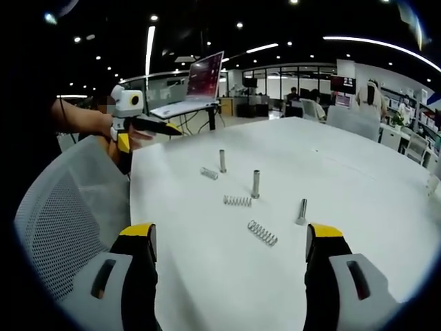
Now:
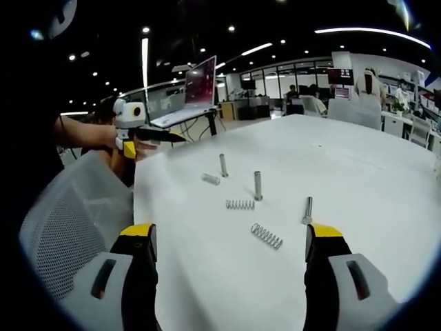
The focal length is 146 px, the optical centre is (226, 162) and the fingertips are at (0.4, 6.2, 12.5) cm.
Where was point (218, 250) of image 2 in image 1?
[215, 244]
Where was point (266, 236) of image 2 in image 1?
[262, 233]
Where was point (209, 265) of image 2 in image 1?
[205, 259]
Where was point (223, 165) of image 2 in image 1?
[222, 161]
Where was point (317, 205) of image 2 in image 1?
[310, 207]
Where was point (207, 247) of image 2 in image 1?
[203, 241]
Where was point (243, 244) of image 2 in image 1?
[238, 241]
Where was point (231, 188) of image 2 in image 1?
[228, 184]
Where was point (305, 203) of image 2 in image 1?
[300, 205]
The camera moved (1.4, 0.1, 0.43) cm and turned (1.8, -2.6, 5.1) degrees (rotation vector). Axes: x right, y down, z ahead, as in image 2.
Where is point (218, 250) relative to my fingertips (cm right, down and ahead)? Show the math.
Match in image 1: (215, 244)
Lens distortion: noticeable, but triangulation still works here
With the camera's turn undone = (215, 244) rotated by (-1.8, 2.6, -5.1) degrees = (229, 250)
Shift in x = 229 - 218 = 11 px
Pixels from centre = 229 - 226 = 3 px
Depth = (focal length · move right - pixels from centre · move ahead) / shift = (146 · 1.4 - 3 · 0.43) / 11 = (204.4 - 1.29) / 11 = 203.11 / 11 = 18.5 cm
Right of the camera ≈ -1.2 cm
Down from the camera ≈ 12.8 cm
Offset = (right, down, depth) - fingertips = (-1.2, 12.8, 18.5) - (0.4, 6.2, 12.5) = (-1.6, 6.6, 6.0) cm
Between the fingers? no
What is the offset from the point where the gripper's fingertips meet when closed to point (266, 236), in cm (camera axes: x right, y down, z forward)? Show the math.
Match in image 1: (262, 233)
Lens distortion: noticeable, but triangulation still works here
With the camera's turn undone = (262, 233) rotated by (-1.8, 2.6, -5.1) degrees = (276, 236)
Shift in x = 276 - 266 = 10 px
Pixels from centre = 276 - 226 = 50 px
Depth = (focal length · move right - pixels from centre · move ahead) / shift = (146 · 1.4 - 50 · 0.43) / 10 = (204.4 - 21.5) / 10 = 182.9 / 10 = 18.3 cm
Right of the camera ≈ 5.6 cm
Down from the camera ≈ 10.6 cm
Offset = (right, down, depth) - fingertips = (5.6, 10.6, 18.3) - (0.4, 6.2, 12.5) = (5.2, 4.4, 5.8) cm
Between the fingers? no
